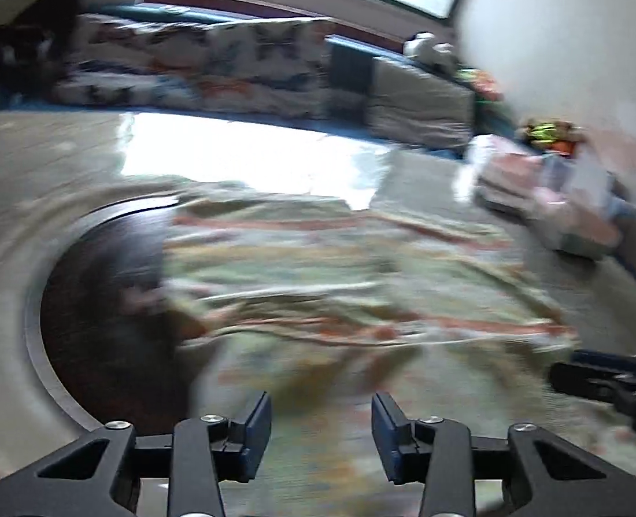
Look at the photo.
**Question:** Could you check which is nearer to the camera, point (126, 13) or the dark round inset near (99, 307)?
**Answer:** The dark round inset near (99, 307).

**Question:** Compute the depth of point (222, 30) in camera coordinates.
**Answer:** 161 cm.

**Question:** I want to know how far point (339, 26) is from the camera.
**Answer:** 217 cm.

